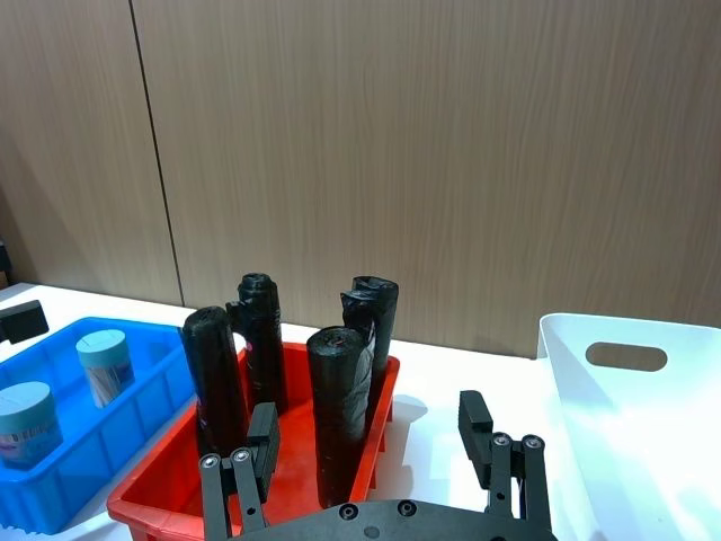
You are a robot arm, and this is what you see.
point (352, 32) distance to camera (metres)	0.531
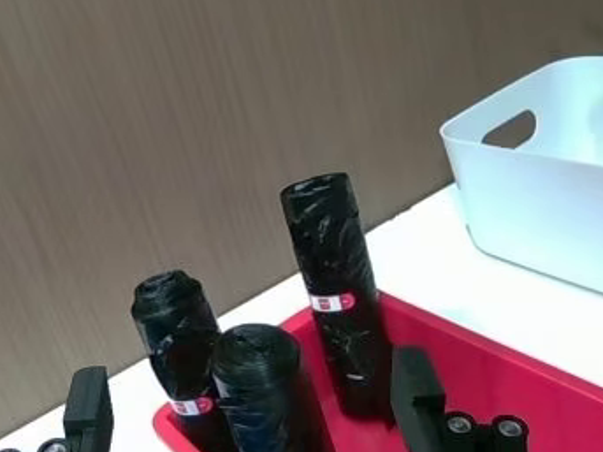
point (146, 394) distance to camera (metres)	0.581
